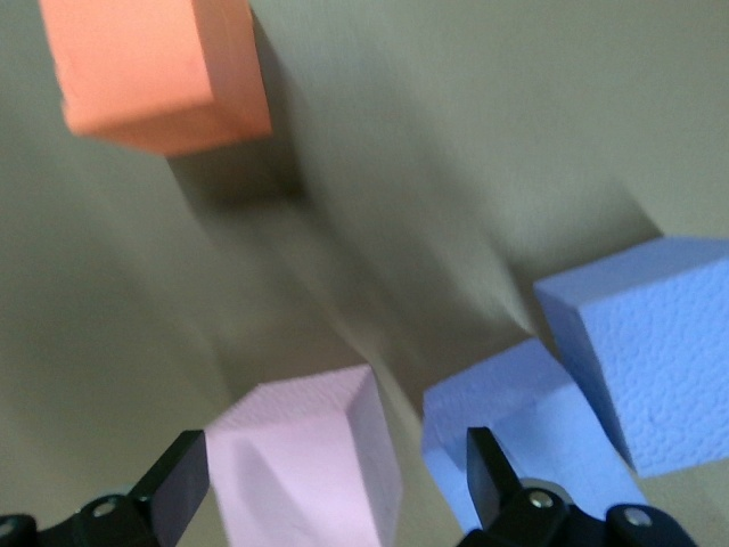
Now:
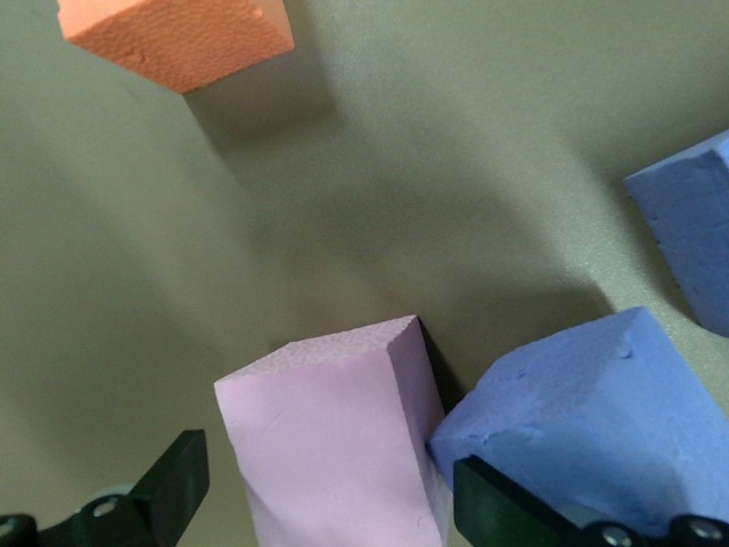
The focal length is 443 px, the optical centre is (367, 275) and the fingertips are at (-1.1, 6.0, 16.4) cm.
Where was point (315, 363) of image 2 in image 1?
[287, 422]
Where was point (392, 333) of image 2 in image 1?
[349, 389]
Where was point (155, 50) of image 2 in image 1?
[146, 131]
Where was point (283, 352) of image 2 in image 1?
[257, 401]
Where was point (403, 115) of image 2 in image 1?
[361, 205]
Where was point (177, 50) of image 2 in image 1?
[165, 132]
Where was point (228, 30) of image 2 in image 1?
[214, 124]
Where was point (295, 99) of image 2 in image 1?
[268, 178]
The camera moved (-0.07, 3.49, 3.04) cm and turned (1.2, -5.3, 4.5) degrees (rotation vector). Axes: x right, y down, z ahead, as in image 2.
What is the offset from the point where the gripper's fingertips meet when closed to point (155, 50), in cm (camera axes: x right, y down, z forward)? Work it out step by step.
Match in image 1: (146, 131)
Lens distortion: small
Corrected for the turn = (146, 131) rotated by (-1.2, 5.3, -4.5) degrees = (187, 162)
Parallax in y = 162 − 50 = 112 px
Pixels from centre = 162 − 275 = -113 px
Depth = (focal length × move down − pixels from centre × move ahead) ÷ parallax = (443 × 3.49 − (-113) × 3.04) ÷ 112 = (1546.07 − (-343.52)) ÷ 112 = 1889.59 ÷ 112 = 16.9 cm
Right of the camera ≈ -8.2 cm
Down from the camera ≈ -8.7 cm
From the fingertips = (right, down, depth) − fingertips = (-8.2, -8.7, 16.9) − (-1.1, 6.0, 16.4) = (-7.1, -14.7, 0.5) cm
Between the fingers? no
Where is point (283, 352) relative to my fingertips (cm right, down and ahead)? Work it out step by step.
Match in image 1: (257, 401)
Lens distortion: small
Corrected for the turn = (257, 401) rotated by (-1.2, 5.3, -4.5) degrees = (309, 415)
Parallax in y = 415 − 352 = 63 px
Pixels from centre = 415 − 275 = 140 px
Depth = (focal length × move down − pixels from centre × move ahead) ÷ parallax = (443 × 3.49 − 140 × 3.04) ÷ 63 = (1546.07 − 425.6) ÷ 63 = 1120.47 ÷ 63 = 17.8 cm
Right of the camera = (x − centre x) × depth ÷ focal length = (283 − 367) × 17.8 ÷ 443 = -3.4 cm
Down from the camera = (y − centre y) × depth ÷ focal length = (352 − 275) × 17.8 ÷ 443 = 3.1 cm
From the fingertips = (right, down, depth) − fingertips = (-3.4, 3.1, 17.8) − (-1.1, 6.0, 16.4) = (-2.3, -2.9, 1.4) cm
Between the fingers? no
